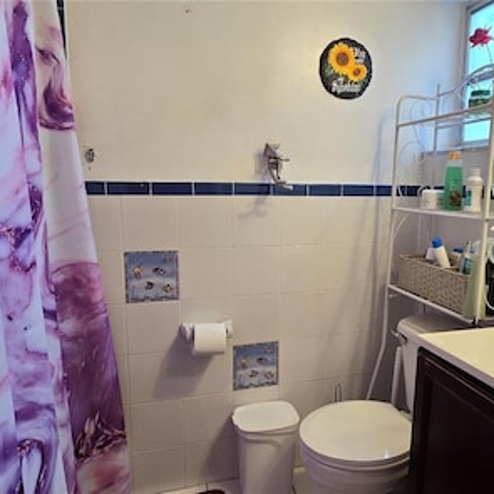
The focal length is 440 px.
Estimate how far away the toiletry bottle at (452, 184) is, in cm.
158.9
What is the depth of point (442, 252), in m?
1.662
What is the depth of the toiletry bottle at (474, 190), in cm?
147.8
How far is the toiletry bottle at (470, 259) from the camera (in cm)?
152.1
